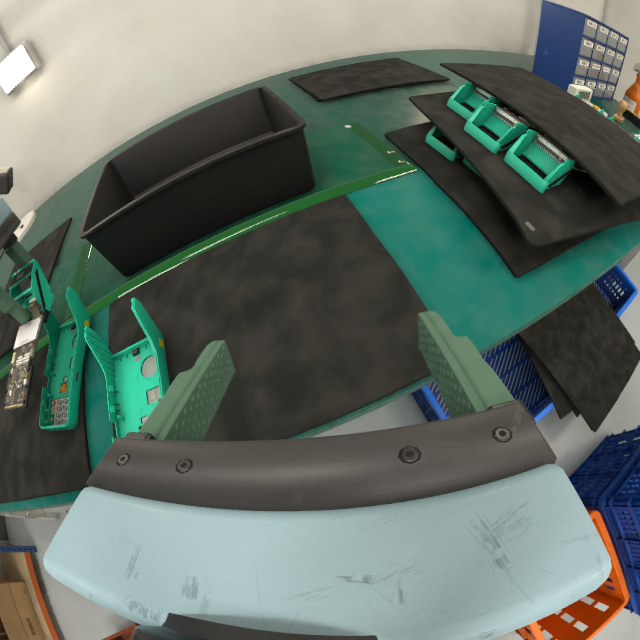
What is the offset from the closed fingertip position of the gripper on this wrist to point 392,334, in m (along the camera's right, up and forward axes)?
(0.064, -0.001, 0.109)

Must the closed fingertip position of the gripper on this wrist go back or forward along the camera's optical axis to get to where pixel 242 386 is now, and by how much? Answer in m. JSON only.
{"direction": "forward", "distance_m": 0.109}

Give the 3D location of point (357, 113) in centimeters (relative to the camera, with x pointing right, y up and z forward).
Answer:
(7.2, 39.8, 48.2)

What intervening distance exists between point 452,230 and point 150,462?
348mm

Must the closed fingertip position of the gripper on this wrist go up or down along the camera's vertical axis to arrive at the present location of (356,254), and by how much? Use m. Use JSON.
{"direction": "up", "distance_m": 0.081}

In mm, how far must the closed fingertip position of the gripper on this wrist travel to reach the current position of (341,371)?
107

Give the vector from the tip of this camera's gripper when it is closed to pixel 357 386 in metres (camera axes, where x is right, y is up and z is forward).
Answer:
(0.031, -0.043, 0.093)

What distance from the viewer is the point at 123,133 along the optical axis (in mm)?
692

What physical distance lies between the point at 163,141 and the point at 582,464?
1.492 metres

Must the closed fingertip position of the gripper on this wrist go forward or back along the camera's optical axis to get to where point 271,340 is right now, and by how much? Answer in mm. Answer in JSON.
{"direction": "forward", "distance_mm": 126}

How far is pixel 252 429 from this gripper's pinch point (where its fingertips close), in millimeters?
134

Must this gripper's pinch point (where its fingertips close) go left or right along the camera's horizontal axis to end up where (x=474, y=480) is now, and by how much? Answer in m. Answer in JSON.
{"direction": "right", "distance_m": 0.028}

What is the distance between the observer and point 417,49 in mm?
761

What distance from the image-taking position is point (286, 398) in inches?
9.83

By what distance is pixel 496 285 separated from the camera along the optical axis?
0.272 m

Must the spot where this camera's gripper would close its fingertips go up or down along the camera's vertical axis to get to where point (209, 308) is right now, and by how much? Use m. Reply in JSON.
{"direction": "up", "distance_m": 0.025}

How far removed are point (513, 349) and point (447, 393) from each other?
1.084 metres

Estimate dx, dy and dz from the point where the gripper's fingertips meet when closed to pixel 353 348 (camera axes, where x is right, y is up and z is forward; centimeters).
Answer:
(2.9, -1.3, 10.9)

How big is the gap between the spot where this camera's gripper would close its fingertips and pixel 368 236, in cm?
20.3

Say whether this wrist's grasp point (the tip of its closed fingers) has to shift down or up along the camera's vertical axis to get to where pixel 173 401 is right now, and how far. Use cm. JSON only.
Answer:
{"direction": "down", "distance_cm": 2.0}
